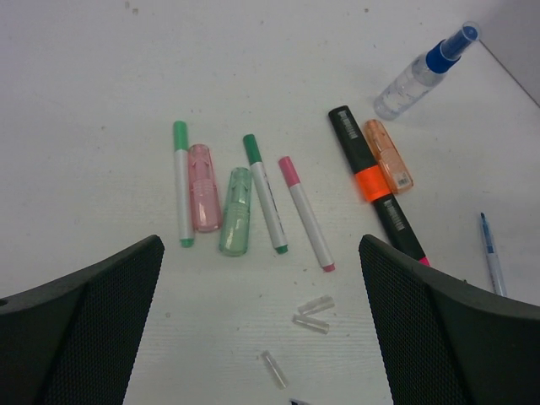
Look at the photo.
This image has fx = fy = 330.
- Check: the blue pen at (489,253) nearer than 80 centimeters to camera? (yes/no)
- yes
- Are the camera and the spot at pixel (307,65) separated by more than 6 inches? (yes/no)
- yes
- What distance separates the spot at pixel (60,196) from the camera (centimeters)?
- It's about 30.2 centimeters away.
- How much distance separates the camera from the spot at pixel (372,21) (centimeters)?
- Looks like 38.7 centimeters.
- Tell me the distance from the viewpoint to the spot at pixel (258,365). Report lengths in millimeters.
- Somewhere near 304 millimeters.
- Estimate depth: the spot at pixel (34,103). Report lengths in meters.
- Looks like 0.312 meters.
